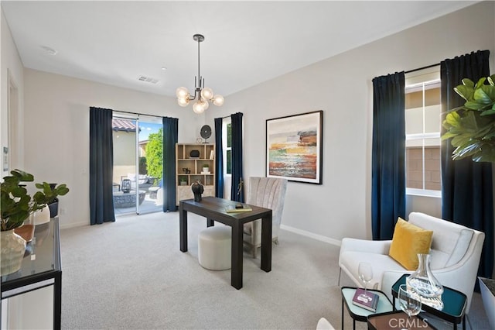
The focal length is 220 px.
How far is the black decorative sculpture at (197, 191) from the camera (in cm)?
317.2
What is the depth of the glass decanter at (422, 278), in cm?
128.5
